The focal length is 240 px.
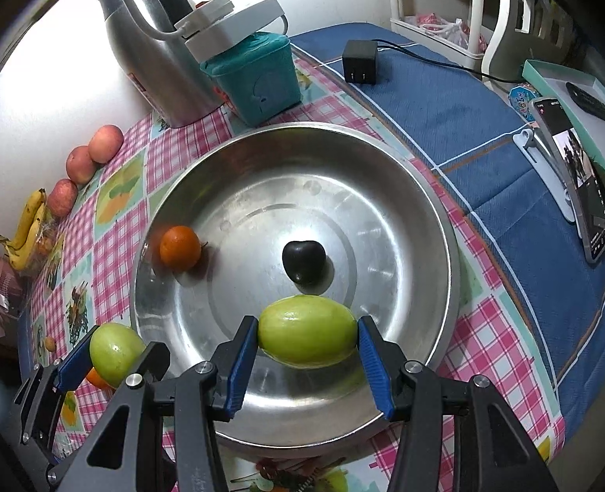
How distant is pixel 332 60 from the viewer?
265 millimetres

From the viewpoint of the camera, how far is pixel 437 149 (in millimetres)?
179

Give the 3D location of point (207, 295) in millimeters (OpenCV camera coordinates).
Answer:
(-75, 38, 177)

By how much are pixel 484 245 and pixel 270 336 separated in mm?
160

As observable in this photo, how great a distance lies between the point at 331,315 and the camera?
109mm

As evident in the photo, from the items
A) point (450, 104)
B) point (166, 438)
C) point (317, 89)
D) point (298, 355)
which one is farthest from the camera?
point (317, 89)

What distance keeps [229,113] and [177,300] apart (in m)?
0.227

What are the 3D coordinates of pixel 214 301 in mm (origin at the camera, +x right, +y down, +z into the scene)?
(-68, 42, 174)

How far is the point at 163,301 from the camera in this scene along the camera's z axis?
0.172 meters

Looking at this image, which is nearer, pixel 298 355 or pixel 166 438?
pixel 298 355

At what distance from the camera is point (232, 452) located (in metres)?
0.123

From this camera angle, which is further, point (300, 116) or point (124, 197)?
point (124, 197)

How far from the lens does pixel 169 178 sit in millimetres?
239

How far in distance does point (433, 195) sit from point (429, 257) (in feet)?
0.125

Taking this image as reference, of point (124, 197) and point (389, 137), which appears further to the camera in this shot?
point (124, 197)

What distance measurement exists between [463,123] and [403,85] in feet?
0.277

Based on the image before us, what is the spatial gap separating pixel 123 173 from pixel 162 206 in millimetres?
197

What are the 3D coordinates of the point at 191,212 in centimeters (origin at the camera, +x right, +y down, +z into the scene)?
(-9.8, -3.1, 19.6)

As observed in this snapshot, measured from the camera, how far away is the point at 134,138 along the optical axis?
0.320 meters

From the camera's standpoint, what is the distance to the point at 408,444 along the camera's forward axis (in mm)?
41

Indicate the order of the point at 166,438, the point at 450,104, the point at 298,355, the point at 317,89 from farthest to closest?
the point at 317,89, the point at 450,104, the point at 166,438, the point at 298,355

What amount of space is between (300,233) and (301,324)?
0.085 m

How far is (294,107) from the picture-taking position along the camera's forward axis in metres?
0.237
